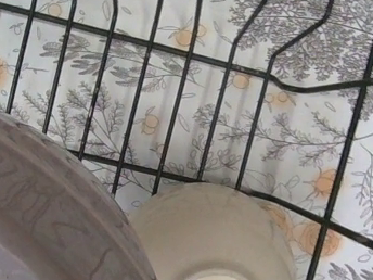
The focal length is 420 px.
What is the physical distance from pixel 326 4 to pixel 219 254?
0.614ft

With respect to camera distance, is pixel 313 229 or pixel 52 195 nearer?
pixel 52 195

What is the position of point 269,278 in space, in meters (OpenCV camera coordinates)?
(0.042, 0.071, 0.217)

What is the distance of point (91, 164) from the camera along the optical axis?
288 mm

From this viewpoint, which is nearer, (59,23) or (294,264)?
(294,264)

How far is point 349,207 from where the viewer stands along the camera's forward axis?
0.302 meters

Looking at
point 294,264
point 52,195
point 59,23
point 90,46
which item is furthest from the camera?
point 90,46

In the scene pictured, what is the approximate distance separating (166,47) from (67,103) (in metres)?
0.077

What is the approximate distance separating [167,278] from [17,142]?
0.504 feet

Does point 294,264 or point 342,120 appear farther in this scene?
point 342,120

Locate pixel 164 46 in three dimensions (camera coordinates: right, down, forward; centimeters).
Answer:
(-1.5, -5.9, 27.3)

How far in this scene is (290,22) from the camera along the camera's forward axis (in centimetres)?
29.5

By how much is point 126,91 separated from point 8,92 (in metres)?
0.081

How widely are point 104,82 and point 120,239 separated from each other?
223mm

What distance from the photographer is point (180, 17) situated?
290mm

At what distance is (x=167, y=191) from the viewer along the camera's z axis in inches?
9.96

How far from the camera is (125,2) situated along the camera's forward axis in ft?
0.940

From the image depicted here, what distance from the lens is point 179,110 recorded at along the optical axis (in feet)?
0.956

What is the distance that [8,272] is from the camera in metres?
0.115

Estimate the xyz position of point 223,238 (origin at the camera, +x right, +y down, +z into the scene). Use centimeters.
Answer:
(1.9, 5.0, 21.7)

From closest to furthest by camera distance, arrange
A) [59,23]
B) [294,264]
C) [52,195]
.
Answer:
[52,195] → [294,264] → [59,23]

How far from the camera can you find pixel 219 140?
29.4 centimetres

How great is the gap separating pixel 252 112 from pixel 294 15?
7.0 centimetres
